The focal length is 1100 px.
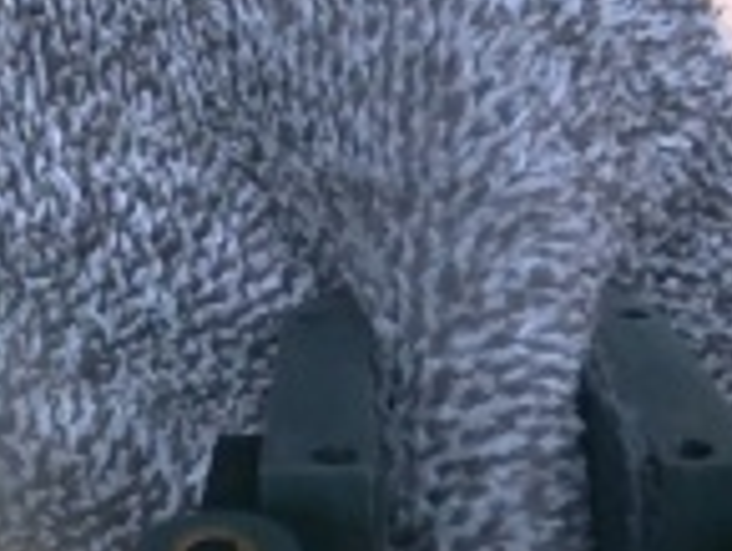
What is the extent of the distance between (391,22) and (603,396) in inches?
1.62

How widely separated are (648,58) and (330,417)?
0.054 meters

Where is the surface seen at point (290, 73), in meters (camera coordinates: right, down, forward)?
(-0.007, -0.019, 0.105)

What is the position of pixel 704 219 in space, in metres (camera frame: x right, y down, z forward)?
(0.034, -0.005, 0.110)

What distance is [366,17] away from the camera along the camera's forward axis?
0.104m

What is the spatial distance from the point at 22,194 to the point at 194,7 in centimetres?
2.4

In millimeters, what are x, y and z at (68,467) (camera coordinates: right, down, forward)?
(-26, 17, 94)

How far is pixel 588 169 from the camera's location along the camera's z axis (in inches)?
3.96

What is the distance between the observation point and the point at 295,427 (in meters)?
0.079

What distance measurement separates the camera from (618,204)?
0.103 meters

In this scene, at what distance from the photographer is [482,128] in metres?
0.099

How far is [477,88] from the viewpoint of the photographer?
0.100 m

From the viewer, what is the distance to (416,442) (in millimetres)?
88

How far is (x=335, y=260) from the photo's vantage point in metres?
0.102

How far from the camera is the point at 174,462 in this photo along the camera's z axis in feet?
0.313

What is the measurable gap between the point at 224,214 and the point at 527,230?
0.093 ft
